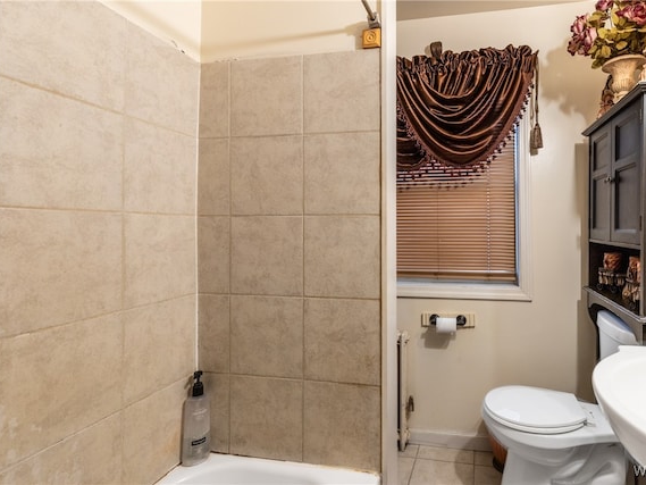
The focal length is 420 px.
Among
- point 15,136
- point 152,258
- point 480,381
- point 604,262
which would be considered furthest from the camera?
point 480,381

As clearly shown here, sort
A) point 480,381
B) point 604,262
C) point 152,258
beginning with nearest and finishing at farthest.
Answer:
point 152,258 → point 604,262 → point 480,381

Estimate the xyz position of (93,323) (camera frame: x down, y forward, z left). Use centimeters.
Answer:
(18, 95, 51)

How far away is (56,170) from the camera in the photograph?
0.87 meters

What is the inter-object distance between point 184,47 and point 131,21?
22 centimetres

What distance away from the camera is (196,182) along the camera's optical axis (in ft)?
4.30

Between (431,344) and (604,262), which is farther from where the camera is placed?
(431,344)

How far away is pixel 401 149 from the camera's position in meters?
2.35

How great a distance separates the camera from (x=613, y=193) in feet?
5.58

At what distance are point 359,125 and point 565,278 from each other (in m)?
1.65

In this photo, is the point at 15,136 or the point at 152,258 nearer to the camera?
the point at 15,136

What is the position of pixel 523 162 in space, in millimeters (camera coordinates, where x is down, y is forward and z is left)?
(-435, 2238, -1099)

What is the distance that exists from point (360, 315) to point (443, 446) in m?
1.62

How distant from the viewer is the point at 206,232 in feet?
4.30

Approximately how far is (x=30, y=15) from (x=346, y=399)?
1.16 meters

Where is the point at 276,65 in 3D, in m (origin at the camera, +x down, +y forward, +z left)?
(-0.53, 1.25, 0.14)

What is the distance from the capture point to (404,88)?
2.29 meters

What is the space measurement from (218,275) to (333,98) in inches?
25.0

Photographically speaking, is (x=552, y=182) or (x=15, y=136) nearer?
(x=15, y=136)

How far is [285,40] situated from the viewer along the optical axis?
125 cm

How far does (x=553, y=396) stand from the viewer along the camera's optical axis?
1.88 metres

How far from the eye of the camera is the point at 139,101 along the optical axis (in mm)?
1075

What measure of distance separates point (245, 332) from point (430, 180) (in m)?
1.57
